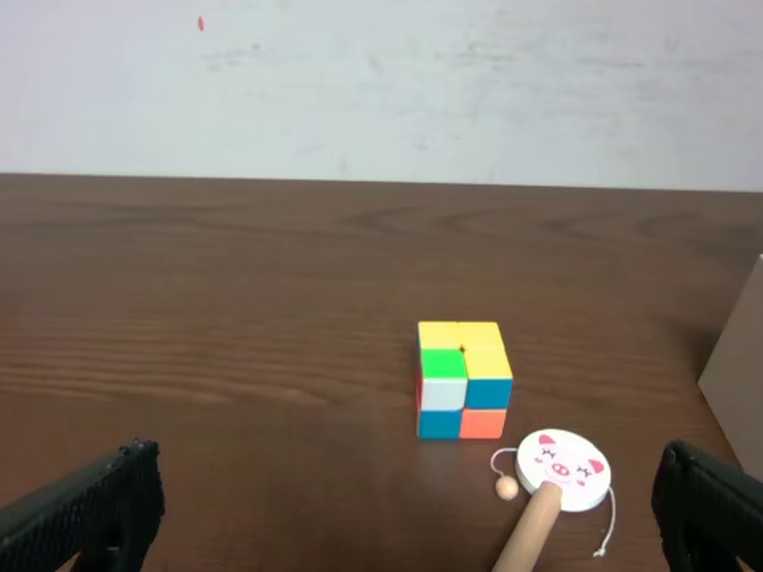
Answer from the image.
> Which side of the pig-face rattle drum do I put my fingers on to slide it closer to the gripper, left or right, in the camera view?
Right
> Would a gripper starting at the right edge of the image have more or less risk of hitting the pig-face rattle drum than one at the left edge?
More
